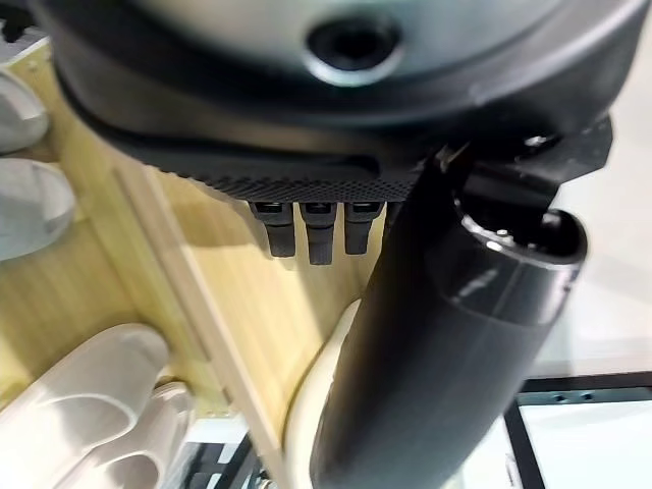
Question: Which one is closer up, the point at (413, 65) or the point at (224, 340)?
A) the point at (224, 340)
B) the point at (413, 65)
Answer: B

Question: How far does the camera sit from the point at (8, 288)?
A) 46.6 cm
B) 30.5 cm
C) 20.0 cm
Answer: B

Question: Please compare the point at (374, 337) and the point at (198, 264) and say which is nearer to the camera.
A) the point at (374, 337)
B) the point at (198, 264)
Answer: A

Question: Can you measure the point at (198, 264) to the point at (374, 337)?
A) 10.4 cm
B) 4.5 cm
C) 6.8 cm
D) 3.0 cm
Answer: A

